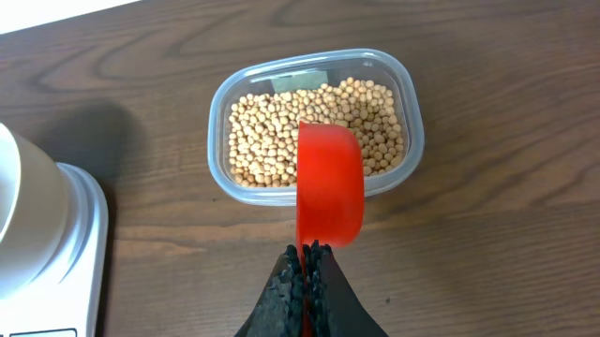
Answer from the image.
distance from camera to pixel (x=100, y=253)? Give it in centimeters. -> Measured from the camera, pixel (x=100, y=253) is 28.4 centimeters away.
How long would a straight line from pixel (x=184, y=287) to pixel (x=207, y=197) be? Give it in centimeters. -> A string stretched from pixel (x=184, y=287) to pixel (x=207, y=197) would measure 8.5 centimeters.
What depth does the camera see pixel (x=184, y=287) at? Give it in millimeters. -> From where the picture was taken, pixel (x=184, y=287) is about 275 millimeters away.
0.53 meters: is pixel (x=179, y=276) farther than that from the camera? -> nope
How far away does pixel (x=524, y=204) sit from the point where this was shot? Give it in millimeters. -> The distance from the camera to pixel (x=524, y=204) is 252 millimeters.
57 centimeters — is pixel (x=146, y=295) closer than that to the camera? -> yep
